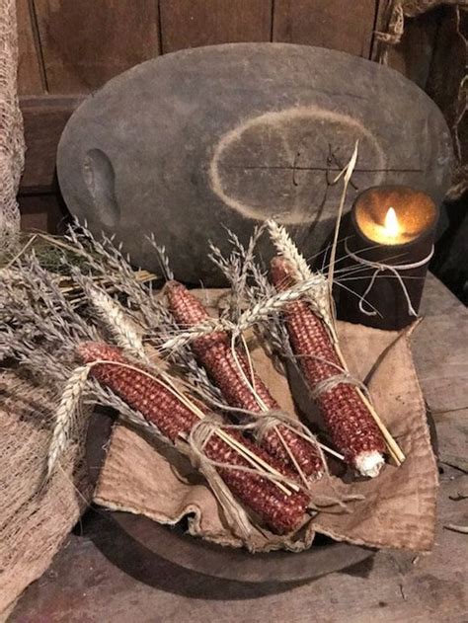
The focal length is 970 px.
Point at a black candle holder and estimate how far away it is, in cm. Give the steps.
Position in the image: (387, 257)
Opposite edges: (372, 326), (402, 187)
Span in pixels = sqrt((402 - 372)**2 + (326 - 187)**2) = 142 px
Real span ~ 12.6 cm
Depth = focal length * real span / span in pixels = 970 * 12.6 / 142 = 86.1 cm
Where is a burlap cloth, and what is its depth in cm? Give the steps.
Position in the image: (366, 520)
Opposite edges: (94, 497), (429, 440)
Span in pixels = sqrt((429 - 94)**2 + (497 - 440)**2) = 340 px
Real span ~ 24.4 cm
Depth = focal length * real span / span in pixels = 970 * 24.4 / 340 = 69.6 cm
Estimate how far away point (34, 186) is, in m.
1.029
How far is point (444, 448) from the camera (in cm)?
82.6
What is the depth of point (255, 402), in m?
0.743
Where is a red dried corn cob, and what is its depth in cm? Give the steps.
Position in the image: (214, 448)
Opposite edges: (82, 344), (301, 521)
Span in pixels = sqrt((301 - 82)**2 + (521 - 344)**2) = 282 px
Real span ~ 20.8 cm
Depth = focal length * real span / span in pixels = 970 * 20.8 / 282 = 71.5 cm
